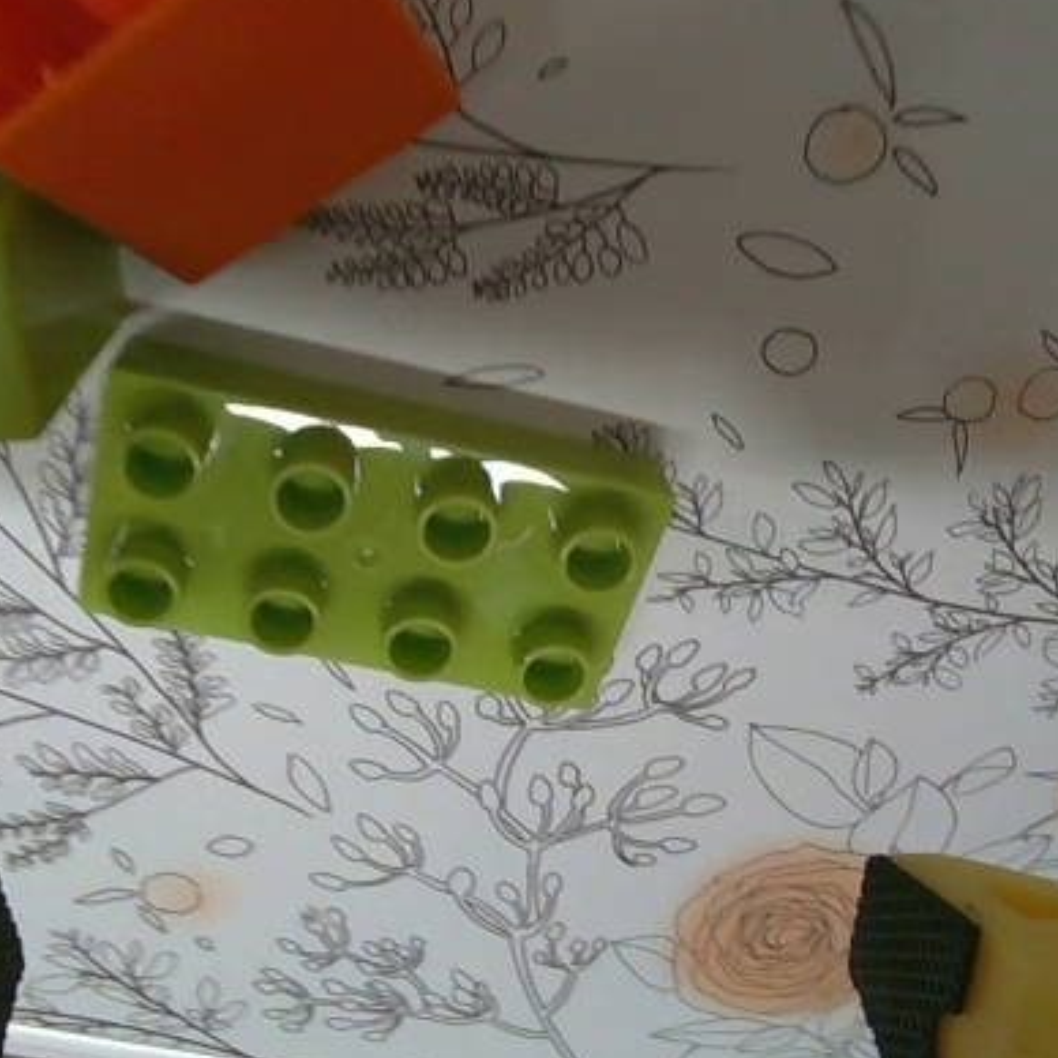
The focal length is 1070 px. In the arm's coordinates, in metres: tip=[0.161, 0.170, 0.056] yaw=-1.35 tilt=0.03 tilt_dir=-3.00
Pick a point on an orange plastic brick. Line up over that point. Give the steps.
Orange plastic brick: pixel (184, 53)
Spot straight below the gripper: (433, 674)
Gap right in the image ≈ -0.018 m
Gap up in the image ≈ 0.069 m
Image right, in the arm's axes = (cos(yaw), sin(yaw)) = (cos(-1.35), sin(-1.35)) = (0.219, -0.976)
Image up, in the arm's axes = (-sin(yaw), cos(yaw)) = (0.976, 0.219)
Move = gap right · image right + gap up · image up = -0.018 · (0.219, -0.976) + 0.069 · (0.976, 0.219) = (0.063, 0.033) m
New position = tip + move = (0.161, 0.170) + (0.063, 0.033) = (0.224, 0.203) m
Distance to move = √(0.063² + 0.033²) = 0.071 m
Lined up already (within 0.02 m)? 0.071 ≥ 0.02, so no
